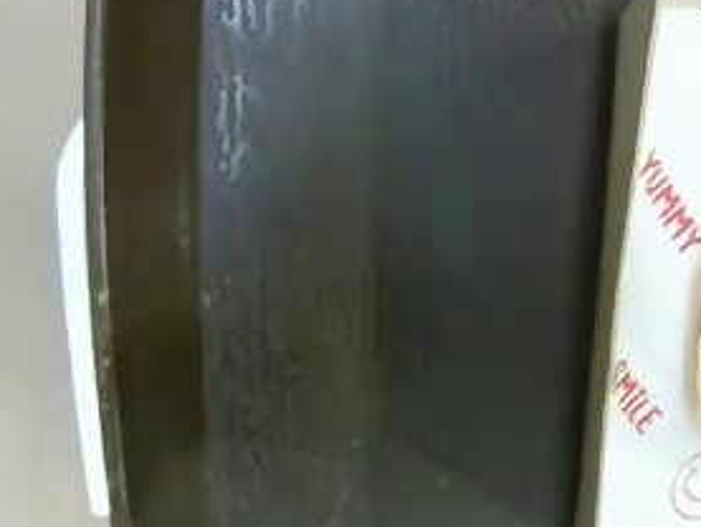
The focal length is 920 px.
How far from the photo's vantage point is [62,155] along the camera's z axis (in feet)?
1.15

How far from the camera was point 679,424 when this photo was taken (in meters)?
0.19

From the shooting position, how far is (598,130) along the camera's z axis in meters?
0.19

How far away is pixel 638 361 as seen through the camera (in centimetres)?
18.8

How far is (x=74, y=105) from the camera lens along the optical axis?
1.218ft

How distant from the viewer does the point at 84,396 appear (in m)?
0.37

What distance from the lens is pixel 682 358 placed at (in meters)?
0.19
